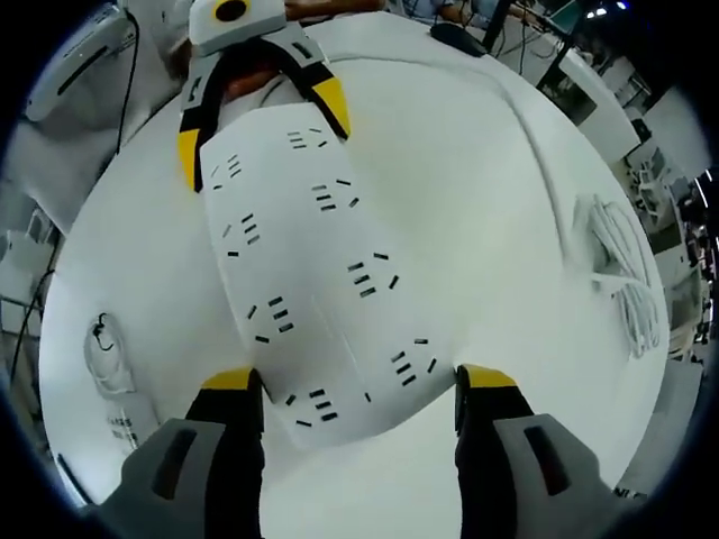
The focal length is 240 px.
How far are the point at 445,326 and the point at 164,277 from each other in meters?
0.194

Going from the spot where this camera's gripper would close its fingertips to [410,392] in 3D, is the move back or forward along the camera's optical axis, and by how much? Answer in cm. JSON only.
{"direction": "back", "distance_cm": 3.4}

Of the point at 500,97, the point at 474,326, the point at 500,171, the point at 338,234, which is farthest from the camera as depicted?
the point at 500,97

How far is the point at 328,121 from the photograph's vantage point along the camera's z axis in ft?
0.468

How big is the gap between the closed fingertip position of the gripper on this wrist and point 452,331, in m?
0.049

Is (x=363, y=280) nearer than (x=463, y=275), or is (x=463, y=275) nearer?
(x=363, y=280)

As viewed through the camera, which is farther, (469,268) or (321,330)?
(469,268)

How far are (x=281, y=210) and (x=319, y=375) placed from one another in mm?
78

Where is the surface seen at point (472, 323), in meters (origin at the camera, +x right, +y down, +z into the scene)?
(0.072, 0.036, 0.137)

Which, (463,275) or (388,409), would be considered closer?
(388,409)

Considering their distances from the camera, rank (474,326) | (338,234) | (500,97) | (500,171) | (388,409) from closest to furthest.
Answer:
(388,409) → (338,234) → (474,326) → (500,171) → (500,97)

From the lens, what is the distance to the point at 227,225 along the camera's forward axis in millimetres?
107

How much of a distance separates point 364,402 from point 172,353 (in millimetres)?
132

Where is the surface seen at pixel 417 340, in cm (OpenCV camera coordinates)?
(2.7, 3.4, 10.7)

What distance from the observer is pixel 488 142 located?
17.5 centimetres

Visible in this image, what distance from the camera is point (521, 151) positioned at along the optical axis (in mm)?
179

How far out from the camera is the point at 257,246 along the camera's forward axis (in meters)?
0.107

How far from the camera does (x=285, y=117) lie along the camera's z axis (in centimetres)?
12.5

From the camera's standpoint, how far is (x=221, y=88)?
13.8cm

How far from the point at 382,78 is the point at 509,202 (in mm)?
174

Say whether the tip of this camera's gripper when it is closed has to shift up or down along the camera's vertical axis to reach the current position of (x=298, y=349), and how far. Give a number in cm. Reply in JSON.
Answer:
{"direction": "up", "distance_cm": 2.0}

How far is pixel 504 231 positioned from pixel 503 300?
0.052 m

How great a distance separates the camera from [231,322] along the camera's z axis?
12.6 cm

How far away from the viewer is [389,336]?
0.105m

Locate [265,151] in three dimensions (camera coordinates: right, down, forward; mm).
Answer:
(-53, -66, 115)

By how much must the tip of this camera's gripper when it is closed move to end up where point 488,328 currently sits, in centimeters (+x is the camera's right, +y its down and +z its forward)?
(7.4, -1.6, 1.0)

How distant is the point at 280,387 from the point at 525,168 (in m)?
0.259
